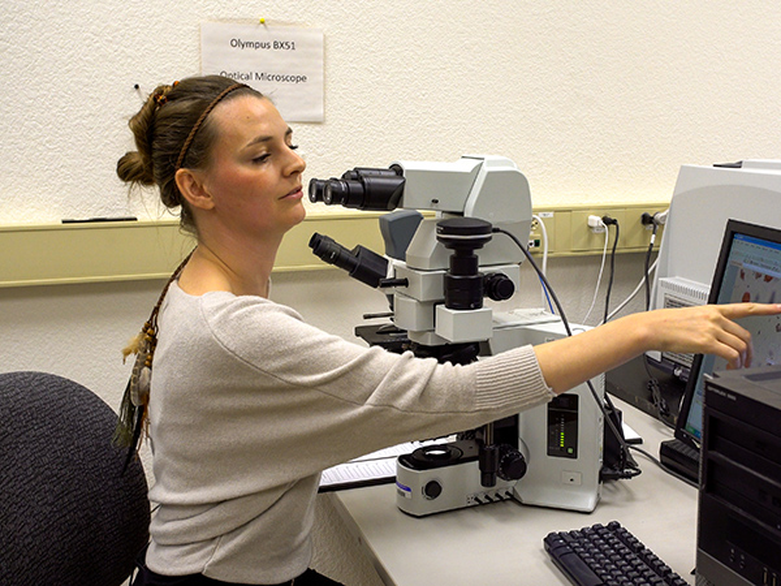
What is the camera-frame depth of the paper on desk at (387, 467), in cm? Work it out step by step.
Edges: (320, 483), (456, 438)
Actual size parallel to the image plane ≈ 26.4 cm
Apparent size = √((456 − 320)² + (483 − 438)²) = 143 px
Focal length ≈ 790 px
Distance from the camera = focal length × actual size / apparent size = 790 × 26.4 / 143 = 145.8 cm
